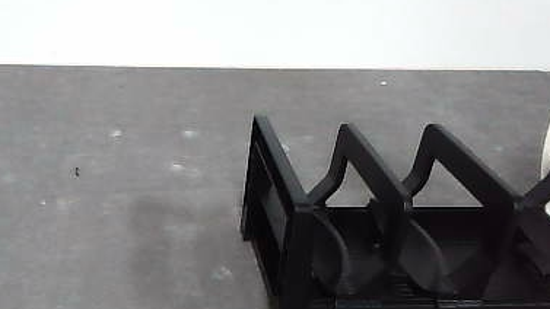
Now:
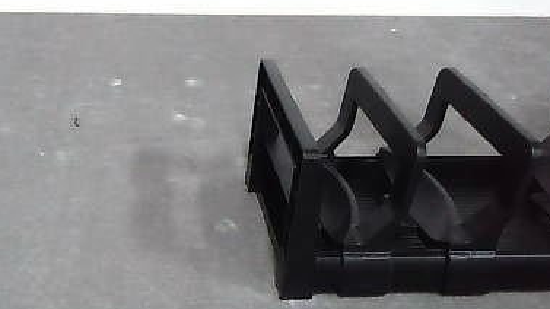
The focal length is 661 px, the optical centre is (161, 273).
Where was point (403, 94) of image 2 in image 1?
[392, 145]
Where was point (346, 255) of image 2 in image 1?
[338, 303]
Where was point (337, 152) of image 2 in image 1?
[329, 202]
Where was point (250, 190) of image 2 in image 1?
[245, 239]
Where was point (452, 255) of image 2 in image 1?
[441, 304]
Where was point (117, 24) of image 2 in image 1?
[116, 76]
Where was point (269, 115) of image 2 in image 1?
[262, 167]
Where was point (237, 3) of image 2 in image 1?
[232, 57]
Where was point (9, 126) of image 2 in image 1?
[11, 175]
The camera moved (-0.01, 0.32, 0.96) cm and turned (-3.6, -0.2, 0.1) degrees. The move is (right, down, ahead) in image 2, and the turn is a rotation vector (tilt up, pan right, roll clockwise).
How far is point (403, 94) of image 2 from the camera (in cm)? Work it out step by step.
In image 1: (392, 145)
Lens distortion: small
Corrected for the turn = (392, 145) rotated by (3.6, 0.2, -0.1) degrees = (398, 101)
Parallax in y = 101 - 94 = 7 px, too small to triangulate
Depth by eye ≈ 54.1 cm
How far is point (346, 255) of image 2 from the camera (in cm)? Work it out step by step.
In image 1: (338, 303)
Lens distortion: small
Corrected for the turn = (338, 303) rotated by (3.6, 0.2, -0.1) degrees = (340, 261)
Parallax in x = 340 - 346 = -6 px, too small to triangulate
Depth by eye ≈ 31.9 cm
